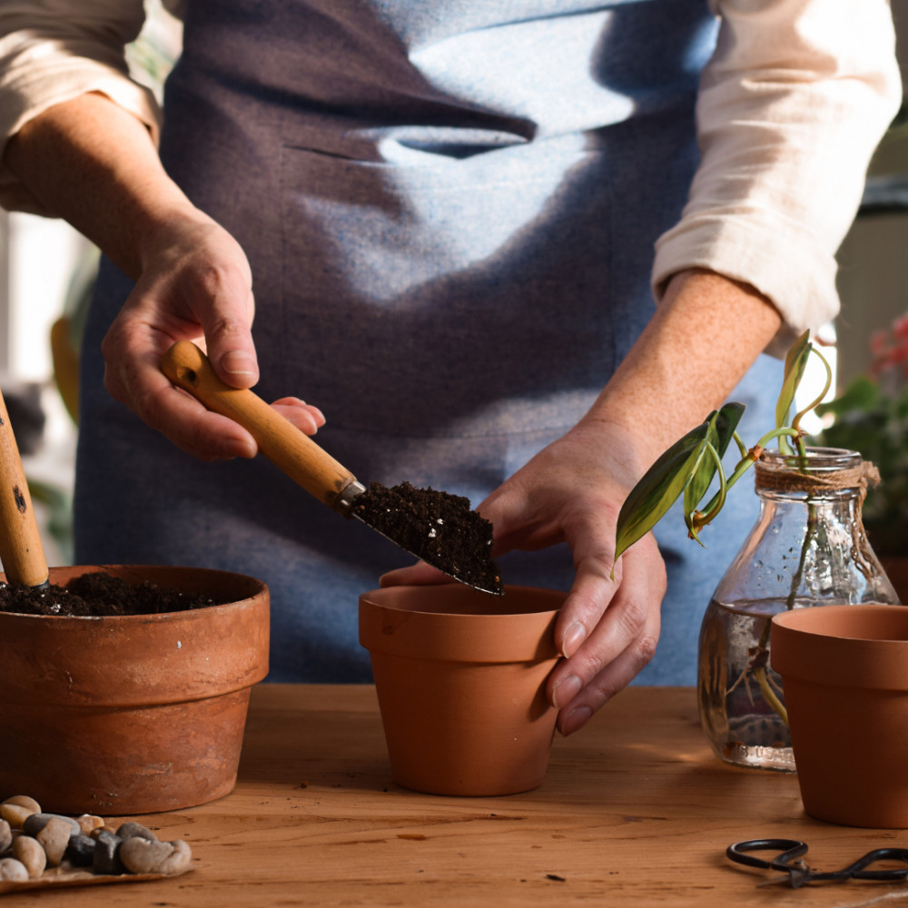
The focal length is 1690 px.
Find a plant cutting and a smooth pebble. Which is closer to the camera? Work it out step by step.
Plant cutting: pixel (772, 555), depth ~ 84.4 cm
Smooth pebble: pixel (43, 822), depth ~ 72.2 cm
Comparison: 72.2 < 84.4
Closer: smooth pebble
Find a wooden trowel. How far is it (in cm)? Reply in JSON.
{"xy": [338, 477], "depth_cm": 82.3}
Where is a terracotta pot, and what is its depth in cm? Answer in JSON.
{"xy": [463, 684], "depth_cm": 78.8}
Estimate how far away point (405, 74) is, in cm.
107.4
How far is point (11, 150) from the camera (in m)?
1.096
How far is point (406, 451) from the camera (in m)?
1.127
